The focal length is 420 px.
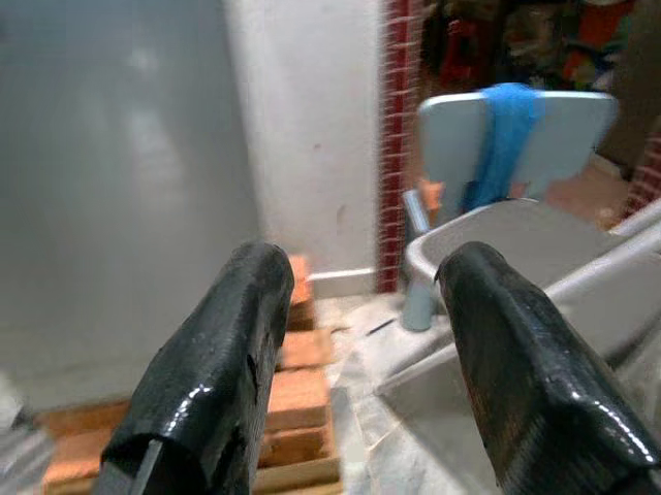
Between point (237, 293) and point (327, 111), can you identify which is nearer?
point (237, 293)

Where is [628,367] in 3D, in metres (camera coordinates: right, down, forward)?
(0.394, 0.165, 0.537)

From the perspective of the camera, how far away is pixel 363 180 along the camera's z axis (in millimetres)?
1090

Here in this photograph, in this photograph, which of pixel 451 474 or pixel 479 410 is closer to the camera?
pixel 479 410

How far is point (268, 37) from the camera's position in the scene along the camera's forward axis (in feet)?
2.85

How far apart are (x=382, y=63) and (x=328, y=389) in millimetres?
791

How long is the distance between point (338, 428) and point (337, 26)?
89.7cm

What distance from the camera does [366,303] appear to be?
1.28 m

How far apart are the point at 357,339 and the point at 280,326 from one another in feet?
3.66

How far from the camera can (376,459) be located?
0.88 m

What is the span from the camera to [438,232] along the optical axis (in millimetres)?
832

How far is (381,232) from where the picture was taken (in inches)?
46.35

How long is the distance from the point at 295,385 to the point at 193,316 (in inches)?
31.51

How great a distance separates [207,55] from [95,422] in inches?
31.42

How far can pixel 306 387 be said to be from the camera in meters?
0.81

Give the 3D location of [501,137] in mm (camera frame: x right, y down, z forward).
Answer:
(342, -208, 815)

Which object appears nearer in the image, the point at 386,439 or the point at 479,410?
the point at 479,410

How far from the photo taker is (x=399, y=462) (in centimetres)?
87.1

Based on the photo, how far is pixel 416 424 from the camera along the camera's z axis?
935 mm

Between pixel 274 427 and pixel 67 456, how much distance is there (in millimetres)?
450

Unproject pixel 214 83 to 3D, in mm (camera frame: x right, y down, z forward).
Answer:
(-141, -197, 508)
